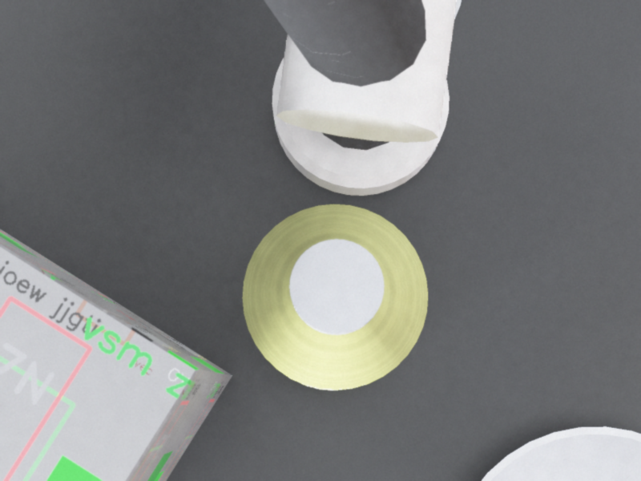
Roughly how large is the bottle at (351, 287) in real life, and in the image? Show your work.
Physical size ≈ 6.4 cm
Edges: (252, 338), (417, 255)
Size in pixels = √((417 - 252)² + (338 - 255)²) = 185 px
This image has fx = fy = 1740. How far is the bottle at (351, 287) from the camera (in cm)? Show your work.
Depth = focal length · physical size / size in pixels = 1740 · 6.4 / 185 = 60.2 cm
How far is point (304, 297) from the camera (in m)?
0.553
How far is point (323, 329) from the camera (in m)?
0.552
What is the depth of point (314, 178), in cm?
73.3
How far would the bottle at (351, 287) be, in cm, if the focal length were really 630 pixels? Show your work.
Depth = focal length · physical size / size in pixels = 630 · 6.4 / 185 = 21.8 cm
